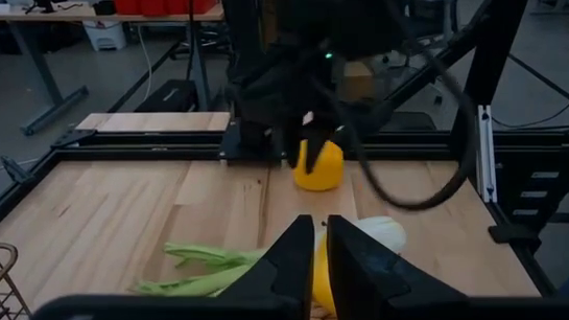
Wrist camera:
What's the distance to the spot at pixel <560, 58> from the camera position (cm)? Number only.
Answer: 328.7
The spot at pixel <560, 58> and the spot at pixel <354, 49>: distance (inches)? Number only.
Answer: 163.1
